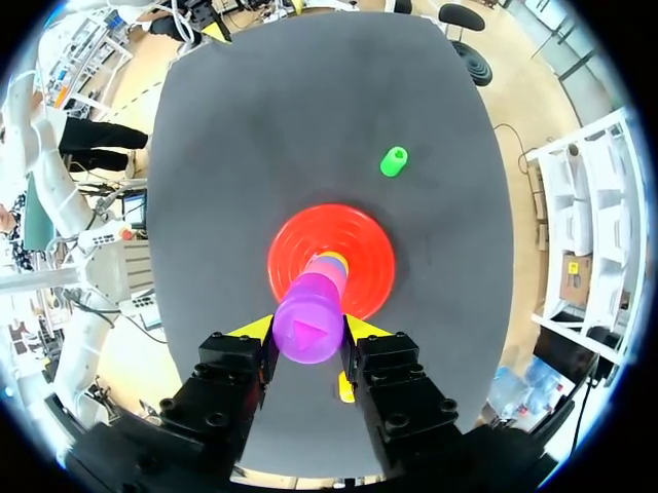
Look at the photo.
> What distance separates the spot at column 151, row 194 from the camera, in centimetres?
33.8
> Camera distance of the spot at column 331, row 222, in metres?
0.275
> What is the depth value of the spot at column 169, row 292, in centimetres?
33.7
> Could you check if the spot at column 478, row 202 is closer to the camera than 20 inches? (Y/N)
Y
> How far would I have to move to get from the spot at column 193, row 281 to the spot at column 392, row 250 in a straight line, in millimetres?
324
